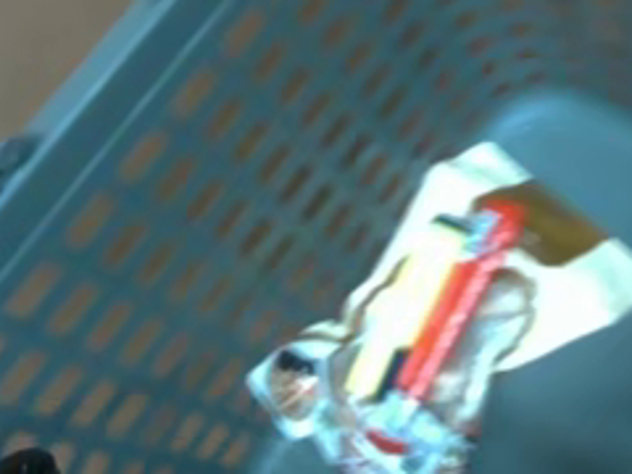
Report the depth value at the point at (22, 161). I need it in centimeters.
37.0
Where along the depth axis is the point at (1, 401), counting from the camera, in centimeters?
40.4
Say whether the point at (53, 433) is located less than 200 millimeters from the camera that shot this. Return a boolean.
false
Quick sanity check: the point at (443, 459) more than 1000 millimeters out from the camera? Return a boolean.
false
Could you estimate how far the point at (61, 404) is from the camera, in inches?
16.9
